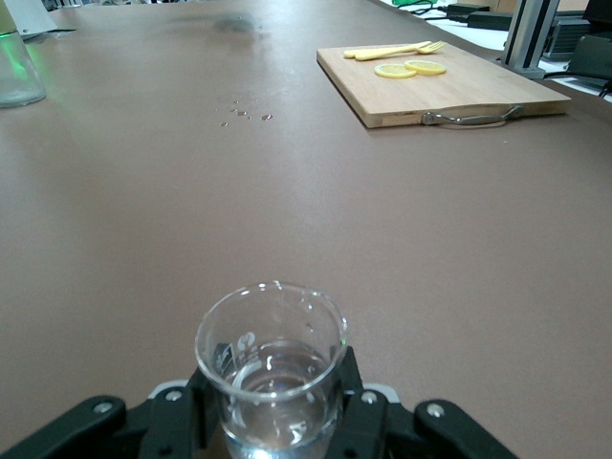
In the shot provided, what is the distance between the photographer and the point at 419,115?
0.394 metres

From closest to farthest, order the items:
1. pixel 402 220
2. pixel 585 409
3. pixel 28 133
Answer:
pixel 585 409, pixel 402 220, pixel 28 133

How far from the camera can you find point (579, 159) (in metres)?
0.330

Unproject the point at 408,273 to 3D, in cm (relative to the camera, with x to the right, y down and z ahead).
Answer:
(5.9, 2.5, 21.9)

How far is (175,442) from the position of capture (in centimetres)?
8.8

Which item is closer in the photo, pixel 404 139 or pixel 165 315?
pixel 165 315

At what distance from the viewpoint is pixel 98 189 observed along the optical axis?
0.309 m

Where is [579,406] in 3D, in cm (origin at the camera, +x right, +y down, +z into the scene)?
(11.3, 7.3, 15.3)

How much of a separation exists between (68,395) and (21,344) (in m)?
0.047

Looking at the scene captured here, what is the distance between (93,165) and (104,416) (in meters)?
0.305

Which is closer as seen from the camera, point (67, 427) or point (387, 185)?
point (67, 427)

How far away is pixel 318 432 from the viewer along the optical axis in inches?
5.05

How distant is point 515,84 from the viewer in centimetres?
45.6

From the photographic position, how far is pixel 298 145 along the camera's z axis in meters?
0.365

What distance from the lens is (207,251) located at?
24.0 cm

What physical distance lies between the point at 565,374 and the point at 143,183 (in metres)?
0.316

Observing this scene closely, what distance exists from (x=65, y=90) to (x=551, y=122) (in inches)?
25.55

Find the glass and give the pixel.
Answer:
(273,360)
